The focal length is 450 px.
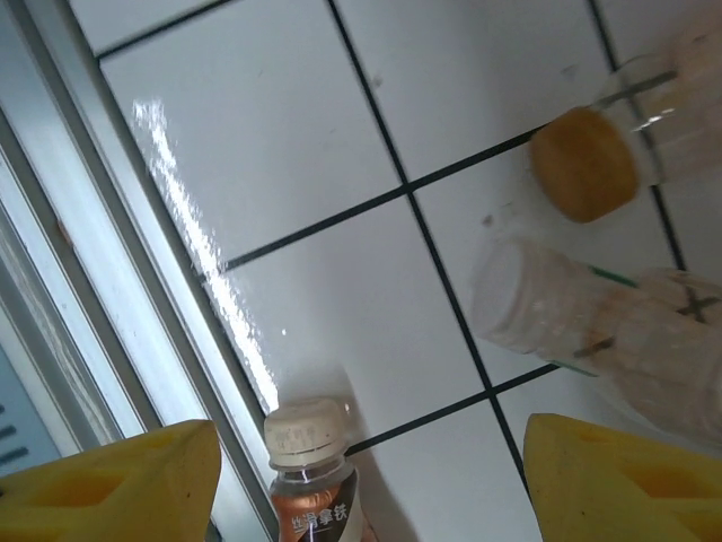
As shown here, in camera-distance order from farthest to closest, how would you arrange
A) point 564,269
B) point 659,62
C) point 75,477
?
point 659,62, point 564,269, point 75,477

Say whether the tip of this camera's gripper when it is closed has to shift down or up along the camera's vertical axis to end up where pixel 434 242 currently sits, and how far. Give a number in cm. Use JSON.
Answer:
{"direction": "up", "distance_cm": 4.9}

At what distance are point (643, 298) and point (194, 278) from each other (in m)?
0.18

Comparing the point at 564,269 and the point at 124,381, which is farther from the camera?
the point at 124,381

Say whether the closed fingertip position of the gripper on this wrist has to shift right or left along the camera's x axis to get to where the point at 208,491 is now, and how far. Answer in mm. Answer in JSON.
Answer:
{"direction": "left", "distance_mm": 32}

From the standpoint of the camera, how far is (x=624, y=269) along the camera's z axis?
0.20 meters

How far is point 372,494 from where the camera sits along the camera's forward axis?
0.21 metres

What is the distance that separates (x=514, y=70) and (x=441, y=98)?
0.03 meters

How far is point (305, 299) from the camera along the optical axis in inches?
7.73

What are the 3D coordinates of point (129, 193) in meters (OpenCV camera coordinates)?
(-0.098, -0.035, 0.188)

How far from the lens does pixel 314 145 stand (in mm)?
188

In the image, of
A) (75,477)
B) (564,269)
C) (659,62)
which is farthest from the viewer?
(659,62)

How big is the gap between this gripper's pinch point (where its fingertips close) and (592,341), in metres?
0.10

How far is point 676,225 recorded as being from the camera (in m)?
0.19

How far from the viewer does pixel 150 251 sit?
19.1 cm

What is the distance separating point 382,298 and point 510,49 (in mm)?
118

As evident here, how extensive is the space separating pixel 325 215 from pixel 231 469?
12.4 cm

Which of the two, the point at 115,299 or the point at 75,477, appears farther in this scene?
the point at 115,299

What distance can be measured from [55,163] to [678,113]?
0.25m

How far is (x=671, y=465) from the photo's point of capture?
6.9 cm

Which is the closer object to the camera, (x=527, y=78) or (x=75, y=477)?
(x=75, y=477)

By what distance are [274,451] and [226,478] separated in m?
0.04

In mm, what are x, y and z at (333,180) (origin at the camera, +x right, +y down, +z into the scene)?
(-12, -41, 190)

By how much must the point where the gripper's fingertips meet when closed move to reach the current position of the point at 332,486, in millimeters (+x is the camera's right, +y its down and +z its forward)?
(-13, 47, 80)

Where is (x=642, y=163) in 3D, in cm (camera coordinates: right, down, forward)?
(11.0, -4.4, 17.3)

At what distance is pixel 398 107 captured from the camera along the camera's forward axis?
0.19m

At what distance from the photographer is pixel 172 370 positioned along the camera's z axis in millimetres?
199
